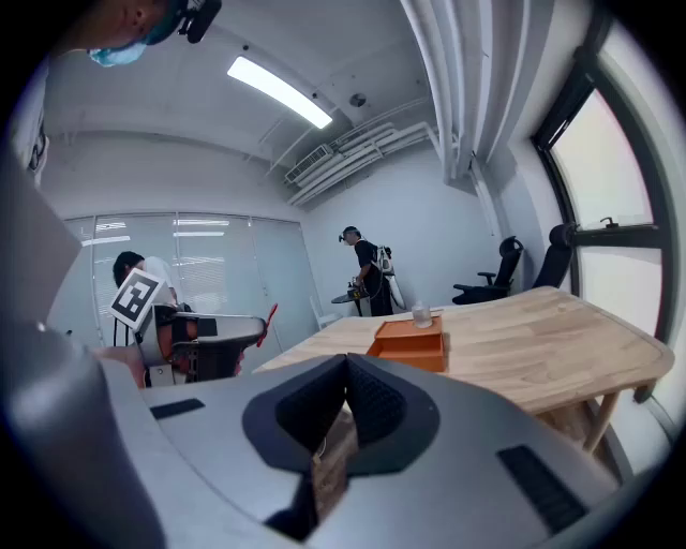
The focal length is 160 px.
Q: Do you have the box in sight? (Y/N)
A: Y.
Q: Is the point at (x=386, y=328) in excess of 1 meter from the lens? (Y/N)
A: N.
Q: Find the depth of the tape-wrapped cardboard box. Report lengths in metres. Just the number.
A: Tape-wrapped cardboard box not found.
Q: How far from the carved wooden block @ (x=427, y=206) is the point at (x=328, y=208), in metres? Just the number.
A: No carved wooden block in this image.
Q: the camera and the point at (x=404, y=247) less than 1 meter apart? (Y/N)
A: N.
